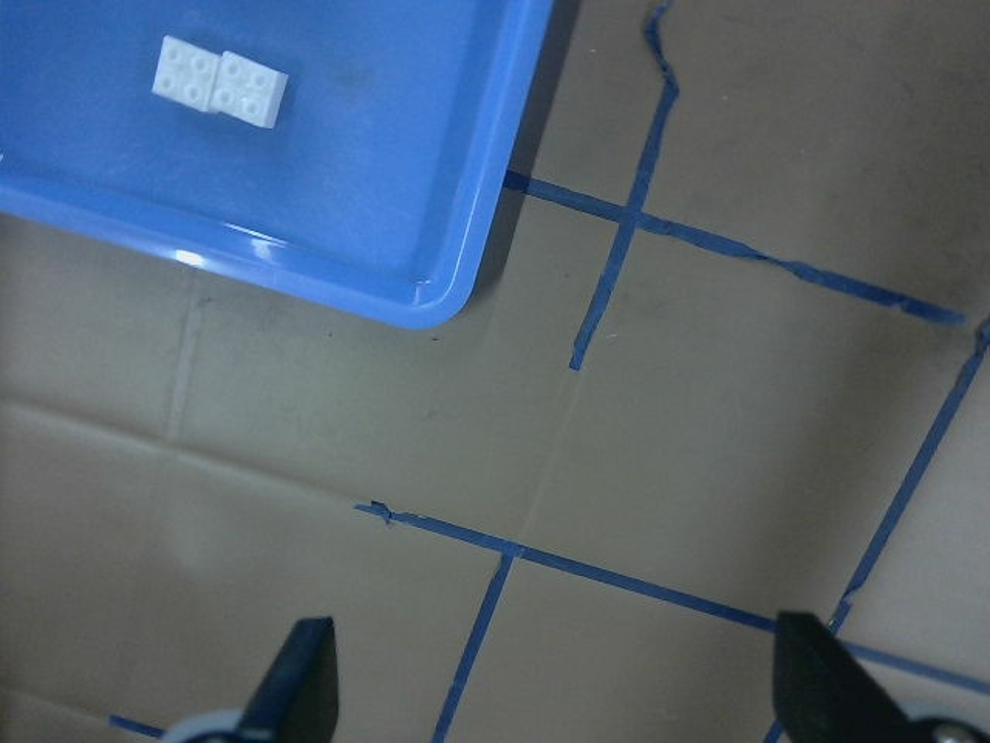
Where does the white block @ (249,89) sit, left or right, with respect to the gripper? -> left
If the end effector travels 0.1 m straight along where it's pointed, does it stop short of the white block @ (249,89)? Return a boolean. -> true
